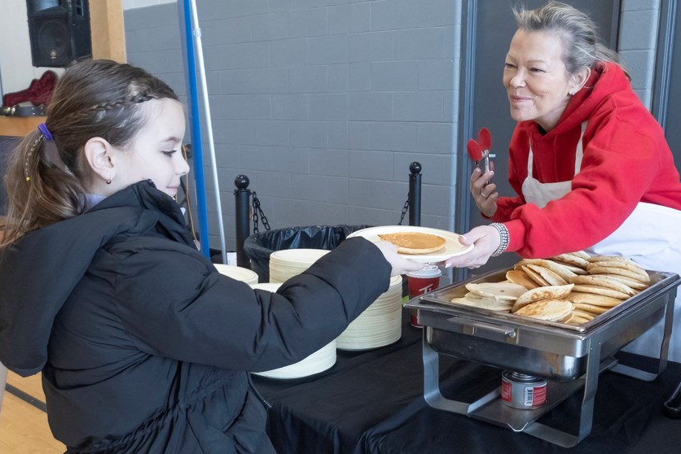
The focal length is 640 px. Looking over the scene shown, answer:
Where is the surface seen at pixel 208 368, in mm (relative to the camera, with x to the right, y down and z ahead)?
(-201, 217, 984)

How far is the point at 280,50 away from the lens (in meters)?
4.32

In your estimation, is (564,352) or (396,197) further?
(396,197)

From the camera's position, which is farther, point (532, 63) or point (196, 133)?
point (196, 133)

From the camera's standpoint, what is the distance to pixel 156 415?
0.95 metres

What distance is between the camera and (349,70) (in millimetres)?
4015

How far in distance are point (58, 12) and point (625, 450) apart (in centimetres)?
416

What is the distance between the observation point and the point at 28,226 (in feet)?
3.34

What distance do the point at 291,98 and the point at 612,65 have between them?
300 centimetres

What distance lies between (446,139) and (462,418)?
2.71 meters

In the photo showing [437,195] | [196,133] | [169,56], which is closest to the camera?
[196,133]

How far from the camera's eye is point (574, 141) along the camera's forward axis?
5.36ft

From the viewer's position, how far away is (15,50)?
672 cm

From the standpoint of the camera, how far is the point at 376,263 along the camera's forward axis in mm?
988

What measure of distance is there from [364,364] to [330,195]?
292 centimetres

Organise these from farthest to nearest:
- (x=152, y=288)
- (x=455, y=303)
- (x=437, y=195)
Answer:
(x=437, y=195) → (x=455, y=303) → (x=152, y=288)

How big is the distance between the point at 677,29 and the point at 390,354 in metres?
2.40

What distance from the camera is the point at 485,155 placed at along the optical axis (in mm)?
1806

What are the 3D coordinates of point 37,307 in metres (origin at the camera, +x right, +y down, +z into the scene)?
(-0.41, 0.11, 0.87)

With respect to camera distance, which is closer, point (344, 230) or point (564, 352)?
point (564, 352)

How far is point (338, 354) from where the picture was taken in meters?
1.45

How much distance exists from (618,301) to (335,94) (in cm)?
320

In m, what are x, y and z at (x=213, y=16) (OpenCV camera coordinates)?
(-0.91, -1.51, 4.63)
